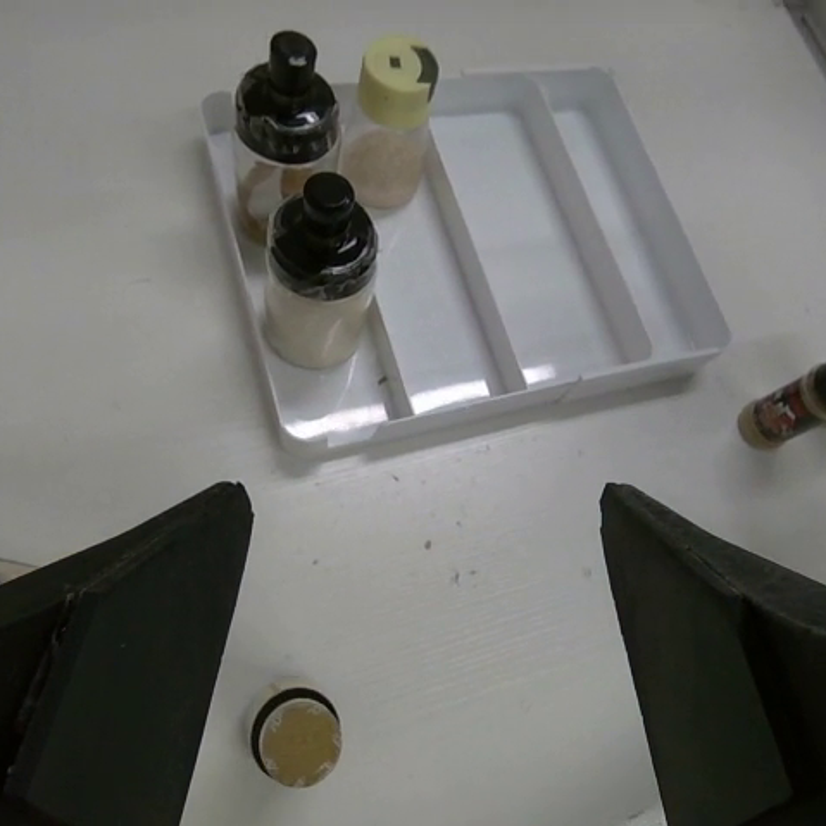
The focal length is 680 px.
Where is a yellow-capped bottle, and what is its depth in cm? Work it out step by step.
Pixel: (395, 121)
Edges: (376, 208), (402, 36)
Span in the image = √((402 - 376)² + (208 - 36)²) = 174 px
Real span ≈ 11.5 cm
Depth = focal length × real span / span in the image = 680 × 11.5 / 174 = 44.9 cm
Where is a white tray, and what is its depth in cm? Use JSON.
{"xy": [583, 226], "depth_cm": 52.5}
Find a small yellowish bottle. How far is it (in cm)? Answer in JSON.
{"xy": [299, 740], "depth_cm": 23.3}
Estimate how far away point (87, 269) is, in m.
0.43
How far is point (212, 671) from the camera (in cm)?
12.6
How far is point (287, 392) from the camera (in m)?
0.43
